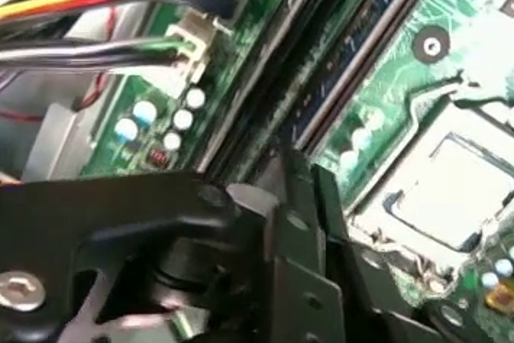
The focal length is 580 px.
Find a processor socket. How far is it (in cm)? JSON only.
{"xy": [466, 172], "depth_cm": 19.8}
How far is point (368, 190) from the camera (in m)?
0.207
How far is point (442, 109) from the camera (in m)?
0.189
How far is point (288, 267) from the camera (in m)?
0.101
